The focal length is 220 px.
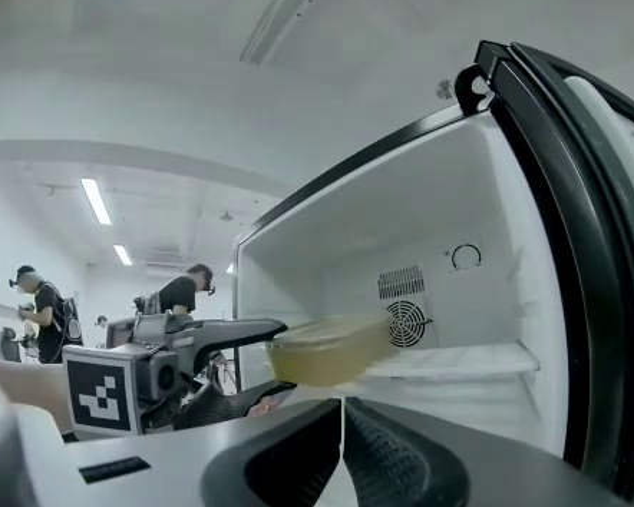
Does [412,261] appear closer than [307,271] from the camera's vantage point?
Yes

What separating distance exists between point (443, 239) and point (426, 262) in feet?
0.154

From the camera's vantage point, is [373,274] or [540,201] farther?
[373,274]

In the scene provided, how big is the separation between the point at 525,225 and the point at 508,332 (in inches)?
8.36

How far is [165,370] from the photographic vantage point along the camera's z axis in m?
0.122

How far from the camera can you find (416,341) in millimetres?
304

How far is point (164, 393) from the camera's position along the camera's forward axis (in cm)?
11.5

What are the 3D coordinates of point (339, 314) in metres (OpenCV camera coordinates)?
(0.045, 0.125, 0.434)

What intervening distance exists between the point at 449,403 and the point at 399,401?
8.9 cm

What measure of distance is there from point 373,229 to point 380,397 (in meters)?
0.296

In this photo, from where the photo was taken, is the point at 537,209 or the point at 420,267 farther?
the point at 420,267

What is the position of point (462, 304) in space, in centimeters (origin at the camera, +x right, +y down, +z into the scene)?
(21.7, 7.0, 27.5)

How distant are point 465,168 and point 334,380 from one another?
231mm

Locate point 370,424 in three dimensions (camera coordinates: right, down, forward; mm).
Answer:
(20, 68, 68)

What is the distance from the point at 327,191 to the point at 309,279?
0.244m

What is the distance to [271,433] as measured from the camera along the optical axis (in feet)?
0.203

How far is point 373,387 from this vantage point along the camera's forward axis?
1.120 ft

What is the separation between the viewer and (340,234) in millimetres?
312

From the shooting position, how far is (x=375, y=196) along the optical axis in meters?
0.236

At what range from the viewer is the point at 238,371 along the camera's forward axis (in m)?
0.299

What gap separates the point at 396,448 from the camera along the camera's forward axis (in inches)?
2.07

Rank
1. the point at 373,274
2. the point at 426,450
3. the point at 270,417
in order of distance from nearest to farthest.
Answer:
the point at 426,450 → the point at 270,417 → the point at 373,274

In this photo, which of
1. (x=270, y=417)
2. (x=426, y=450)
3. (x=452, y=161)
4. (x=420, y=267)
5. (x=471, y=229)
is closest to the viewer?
(x=426, y=450)
